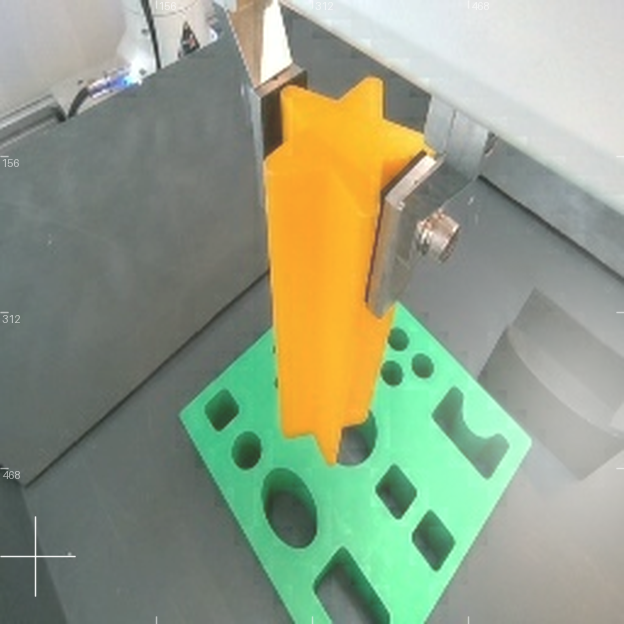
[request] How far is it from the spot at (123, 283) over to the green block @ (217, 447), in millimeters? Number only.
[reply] 173
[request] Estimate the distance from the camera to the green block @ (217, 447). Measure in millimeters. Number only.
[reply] 337
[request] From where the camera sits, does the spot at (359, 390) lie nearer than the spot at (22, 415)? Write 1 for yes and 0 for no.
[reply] 1
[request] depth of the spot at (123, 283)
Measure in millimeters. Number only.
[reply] 401
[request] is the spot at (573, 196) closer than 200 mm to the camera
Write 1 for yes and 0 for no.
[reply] 0
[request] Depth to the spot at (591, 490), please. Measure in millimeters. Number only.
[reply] 370
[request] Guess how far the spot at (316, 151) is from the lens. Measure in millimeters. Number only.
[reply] 121
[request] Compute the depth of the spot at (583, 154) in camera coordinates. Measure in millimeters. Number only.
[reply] 64
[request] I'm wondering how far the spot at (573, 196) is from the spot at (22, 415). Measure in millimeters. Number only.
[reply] 721
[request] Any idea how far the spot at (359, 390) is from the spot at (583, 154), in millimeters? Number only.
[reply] 139
